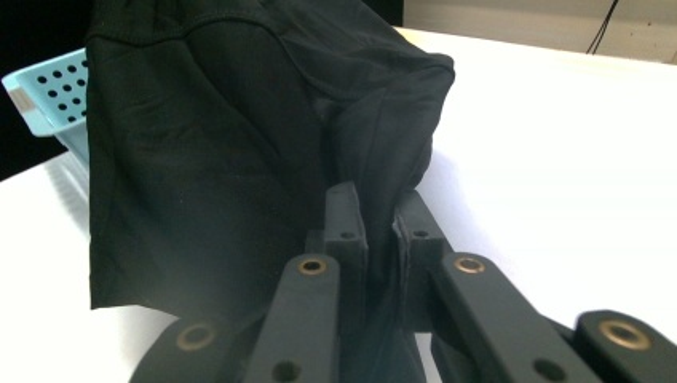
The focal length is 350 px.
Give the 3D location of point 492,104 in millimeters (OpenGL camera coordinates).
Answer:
(146, 82, -326)

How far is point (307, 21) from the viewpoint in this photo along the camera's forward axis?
17.1 centimetres

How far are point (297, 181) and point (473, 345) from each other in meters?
0.106

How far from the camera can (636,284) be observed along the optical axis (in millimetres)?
181

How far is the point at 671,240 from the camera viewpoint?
197 millimetres

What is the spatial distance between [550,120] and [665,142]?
0.251ft

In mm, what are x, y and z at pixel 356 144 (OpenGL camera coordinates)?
(7, 17, -125)

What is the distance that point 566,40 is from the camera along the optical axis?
121.2cm

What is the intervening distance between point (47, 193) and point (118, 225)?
0.826 ft

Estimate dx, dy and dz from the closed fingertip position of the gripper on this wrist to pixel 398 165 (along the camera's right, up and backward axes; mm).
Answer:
(10, 15, 5)

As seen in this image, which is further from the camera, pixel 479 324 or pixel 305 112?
pixel 305 112

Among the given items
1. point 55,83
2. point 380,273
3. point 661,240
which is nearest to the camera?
point 380,273

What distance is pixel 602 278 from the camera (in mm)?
186

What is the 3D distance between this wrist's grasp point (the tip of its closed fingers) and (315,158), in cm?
4.6

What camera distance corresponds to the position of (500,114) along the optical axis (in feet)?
1.024

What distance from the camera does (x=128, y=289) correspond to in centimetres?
14.8

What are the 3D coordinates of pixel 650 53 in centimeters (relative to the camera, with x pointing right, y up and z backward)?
(100.1, 44.1, -110.5)

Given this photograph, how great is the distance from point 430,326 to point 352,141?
0.233 ft

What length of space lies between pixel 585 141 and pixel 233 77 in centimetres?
26.4

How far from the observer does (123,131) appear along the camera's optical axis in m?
0.159

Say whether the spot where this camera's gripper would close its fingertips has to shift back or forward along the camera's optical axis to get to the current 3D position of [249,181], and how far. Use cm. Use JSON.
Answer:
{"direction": "forward", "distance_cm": 4.2}

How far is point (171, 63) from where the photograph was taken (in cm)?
17.6

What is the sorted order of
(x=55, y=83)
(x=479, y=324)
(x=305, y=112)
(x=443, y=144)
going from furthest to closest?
(x=55, y=83) > (x=443, y=144) > (x=305, y=112) > (x=479, y=324)

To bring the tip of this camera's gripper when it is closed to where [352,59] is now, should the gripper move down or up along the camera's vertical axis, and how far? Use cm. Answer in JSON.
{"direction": "up", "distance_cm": 6.5}

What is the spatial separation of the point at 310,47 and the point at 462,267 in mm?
129

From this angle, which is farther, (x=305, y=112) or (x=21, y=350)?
(x=21, y=350)

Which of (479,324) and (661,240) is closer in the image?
(479,324)
